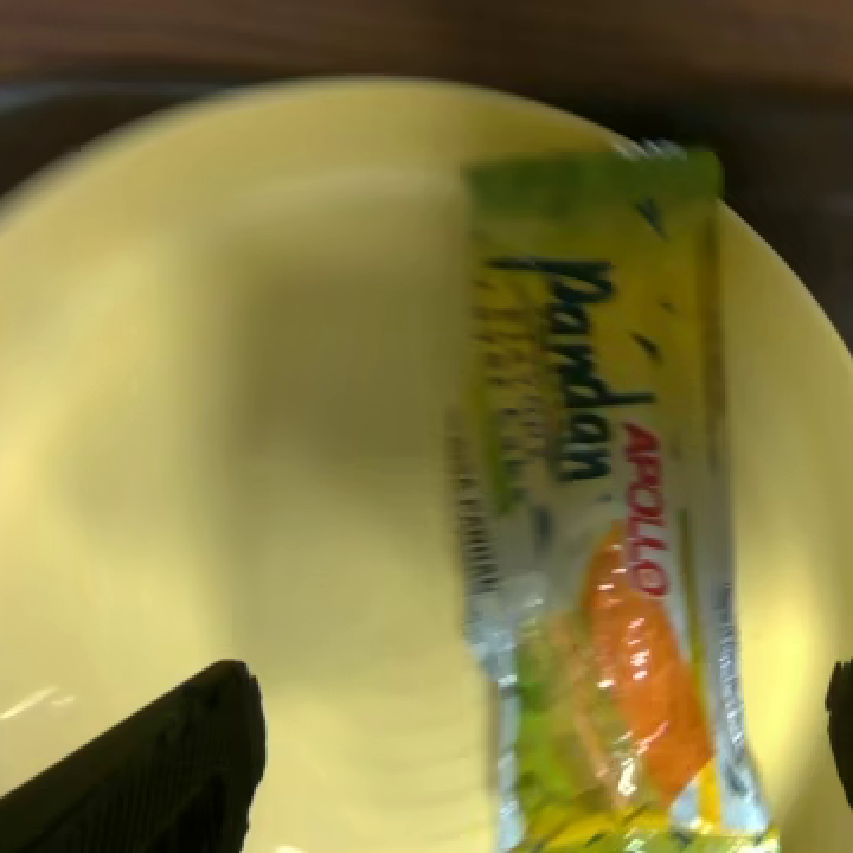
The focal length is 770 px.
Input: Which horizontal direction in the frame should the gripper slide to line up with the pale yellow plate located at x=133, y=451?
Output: left
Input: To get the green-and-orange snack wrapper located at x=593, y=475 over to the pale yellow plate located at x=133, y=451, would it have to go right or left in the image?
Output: left
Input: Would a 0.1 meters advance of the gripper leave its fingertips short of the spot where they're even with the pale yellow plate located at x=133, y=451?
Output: nope
